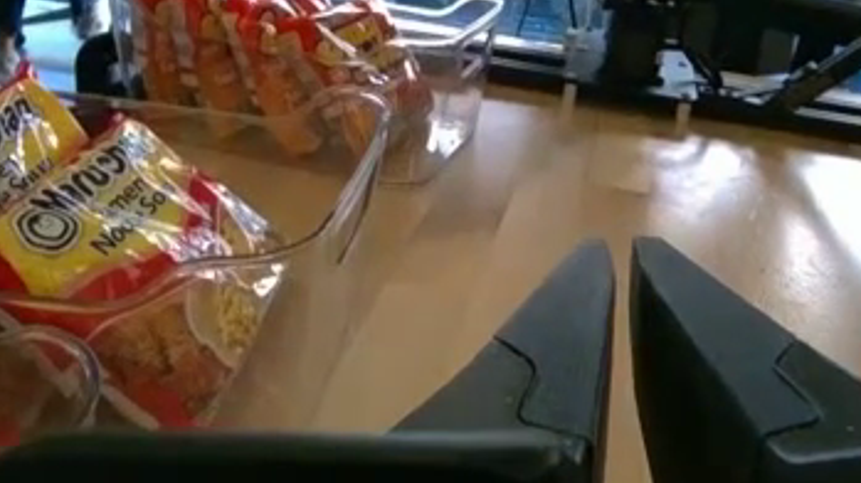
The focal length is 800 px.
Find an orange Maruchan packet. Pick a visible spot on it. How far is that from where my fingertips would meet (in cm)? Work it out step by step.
Where the fingertips would meet: pixel (614, 269), depth ≈ 11.0 cm
Orange Maruchan packet: pixel (124, 218), depth ≈ 32.5 cm
Forward = object depth - fingertip depth = 32.5 - 11.0 = 21.5 cm
Right of the fingertips ≈ -18.0 cm
Down from the fingertips ≈ 1.7 cm
Straight-line distance = √(forward² + right² + down²) = √(21.5² + (-18.0)² + 1.7²) = 28.1 cm
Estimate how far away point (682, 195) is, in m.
0.585
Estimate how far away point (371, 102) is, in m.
0.545
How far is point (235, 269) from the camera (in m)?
0.348
